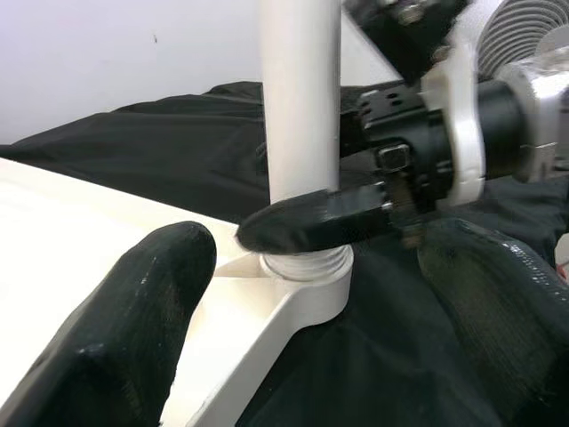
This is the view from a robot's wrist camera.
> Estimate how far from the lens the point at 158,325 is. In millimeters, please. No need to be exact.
66 mm
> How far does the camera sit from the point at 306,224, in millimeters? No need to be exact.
158 mm
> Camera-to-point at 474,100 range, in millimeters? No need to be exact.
150 mm
